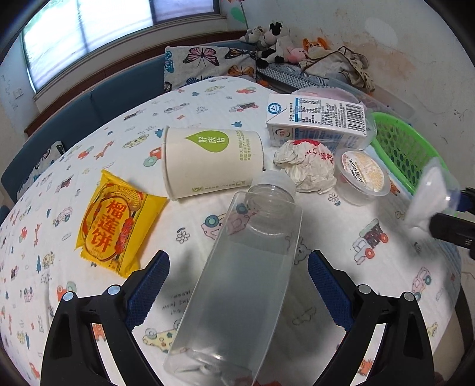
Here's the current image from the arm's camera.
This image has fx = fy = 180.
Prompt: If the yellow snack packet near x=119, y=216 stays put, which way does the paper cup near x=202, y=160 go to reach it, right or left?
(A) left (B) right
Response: (A) left

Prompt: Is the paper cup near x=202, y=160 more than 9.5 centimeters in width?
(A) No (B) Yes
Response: (A) No

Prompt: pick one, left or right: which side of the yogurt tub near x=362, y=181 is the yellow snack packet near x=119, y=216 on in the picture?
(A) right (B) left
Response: (B) left

